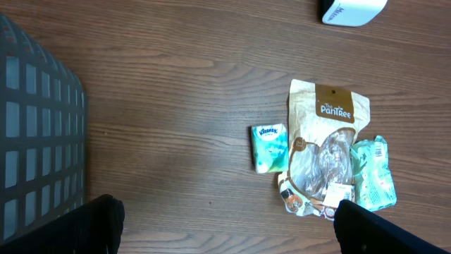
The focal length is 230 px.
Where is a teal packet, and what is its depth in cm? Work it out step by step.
Pixel: (373, 180)
Opposite edges: (365, 140), (378, 209)
Span in the image = sqrt((378 - 365)**2 + (209 - 140)**2) = 70 px
Real span ~ 11.7 cm
Distance = focal length * real span / span in the image = 230 * 11.7 / 70 = 38.4 cm
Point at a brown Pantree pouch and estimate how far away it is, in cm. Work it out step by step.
Pixel: (329, 110)
Opposite edges: (315, 214), (332, 86)
Span in the image = sqrt((332 - 315)**2 + (214 - 86)**2) = 129 px
Real span ~ 21.9 cm
Distance = focal length * real span / span in the image = 230 * 21.9 / 129 = 39.0 cm
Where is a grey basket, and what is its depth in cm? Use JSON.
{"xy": [43, 98], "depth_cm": 20.3}
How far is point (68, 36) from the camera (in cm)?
35.0
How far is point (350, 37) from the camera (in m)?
0.421
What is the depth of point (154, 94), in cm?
36.7
